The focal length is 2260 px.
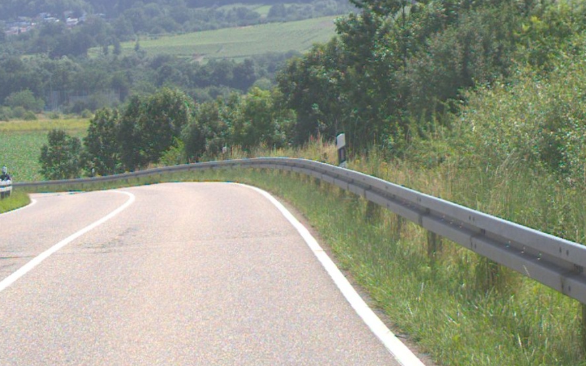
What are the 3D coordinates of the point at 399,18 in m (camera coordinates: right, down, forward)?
(2.81, -4.32, 60.06)

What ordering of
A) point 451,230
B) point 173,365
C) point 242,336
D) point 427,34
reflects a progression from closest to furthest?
point 173,365
point 242,336
point 451,230
point 427,34

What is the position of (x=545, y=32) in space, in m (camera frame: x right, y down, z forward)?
(5.56, -3.31, 50.24)

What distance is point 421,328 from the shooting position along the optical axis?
1519 centimetres

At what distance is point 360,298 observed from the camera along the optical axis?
58.8ft

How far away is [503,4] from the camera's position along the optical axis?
2299 inches

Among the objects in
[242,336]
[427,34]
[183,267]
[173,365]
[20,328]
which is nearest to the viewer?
[173,365]

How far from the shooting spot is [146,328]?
1561 centimetres

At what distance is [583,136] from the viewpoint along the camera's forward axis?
29.2 m

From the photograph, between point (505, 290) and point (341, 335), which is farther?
point (505, 290)

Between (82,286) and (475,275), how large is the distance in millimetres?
4689

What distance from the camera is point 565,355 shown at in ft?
38.5

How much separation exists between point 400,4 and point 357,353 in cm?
4678

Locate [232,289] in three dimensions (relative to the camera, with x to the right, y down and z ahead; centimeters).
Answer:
(-51, 89, 1913)

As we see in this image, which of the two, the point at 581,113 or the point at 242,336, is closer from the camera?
the point at 242,336

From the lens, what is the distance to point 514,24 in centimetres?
5004

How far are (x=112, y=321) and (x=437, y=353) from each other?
11.0 ft

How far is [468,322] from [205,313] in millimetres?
3675

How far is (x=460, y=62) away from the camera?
5005 centimetres

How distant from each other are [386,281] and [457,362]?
19.9ft

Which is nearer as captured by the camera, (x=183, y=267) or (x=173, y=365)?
(x=173, y=365)

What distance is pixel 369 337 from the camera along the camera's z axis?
14.7m

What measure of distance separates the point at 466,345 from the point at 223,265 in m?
9.69
